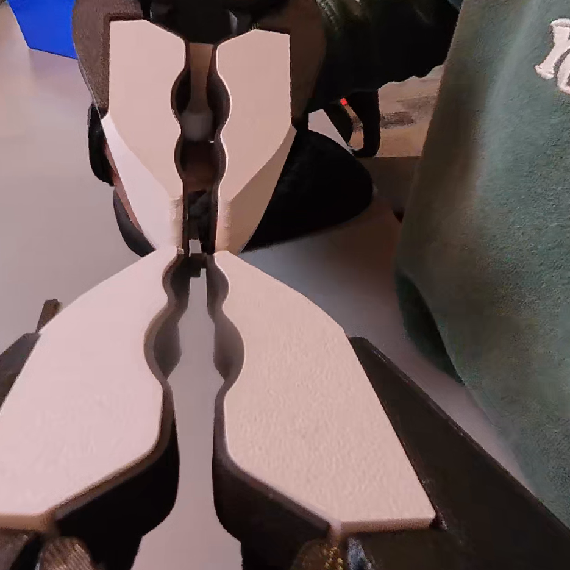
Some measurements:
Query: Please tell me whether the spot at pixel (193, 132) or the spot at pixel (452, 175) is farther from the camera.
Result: Of the two, the spot at pixel (193, 132) and the spot at pixel (452, 175), the farther is the spot at pixel (452, 175).
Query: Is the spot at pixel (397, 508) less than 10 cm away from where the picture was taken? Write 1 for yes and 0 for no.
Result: 1
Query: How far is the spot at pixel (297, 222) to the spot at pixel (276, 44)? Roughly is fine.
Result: The real-world distance between the spot at pixel (297, 222) and the spot at pixel (276, 44) is approximately 16 cm.
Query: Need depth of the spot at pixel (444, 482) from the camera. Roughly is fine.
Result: The spot at pixel (444, 482) sits 7 cm from the camera.
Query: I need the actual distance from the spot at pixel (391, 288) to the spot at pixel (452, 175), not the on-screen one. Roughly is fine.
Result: The direct distance between the spot at pixel (391, 288) and the spot at pixel (452, 175) works out to 8 cm.
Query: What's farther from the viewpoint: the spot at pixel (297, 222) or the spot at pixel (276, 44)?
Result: When the spot at pixel (297, 222) and the spot at pixel (276, 44) are compared by camera distance, the farther is the spot at pixel (297, 222).
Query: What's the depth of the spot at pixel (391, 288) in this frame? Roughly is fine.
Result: Measured from the camera, the spot at pixel (391, 288) is 30 cm away.
